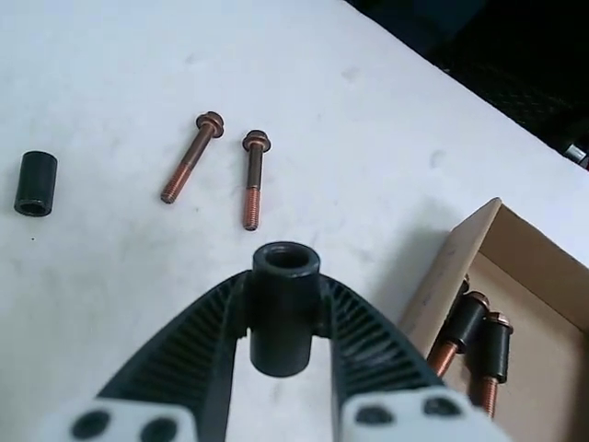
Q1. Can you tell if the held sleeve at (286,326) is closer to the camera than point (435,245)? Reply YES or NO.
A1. YES

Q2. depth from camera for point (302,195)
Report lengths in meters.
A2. 0.308 meters

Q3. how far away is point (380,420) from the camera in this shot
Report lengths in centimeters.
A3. 7.6 centimeters

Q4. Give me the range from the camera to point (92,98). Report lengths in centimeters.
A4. 28.7 centimeters

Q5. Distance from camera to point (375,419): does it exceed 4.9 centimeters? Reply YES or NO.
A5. YES

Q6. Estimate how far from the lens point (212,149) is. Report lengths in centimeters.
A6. 30.1 centimeters

